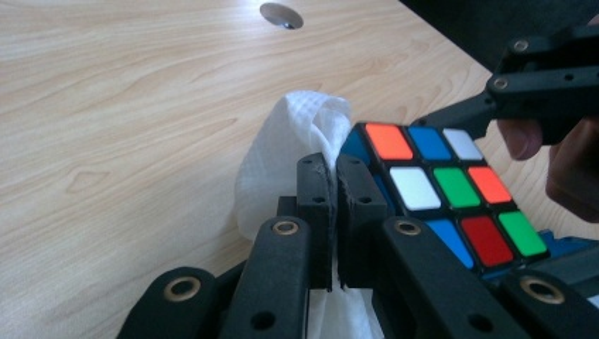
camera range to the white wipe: 10cm
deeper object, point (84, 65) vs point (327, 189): point (84, 65)
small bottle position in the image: small bottle not visible
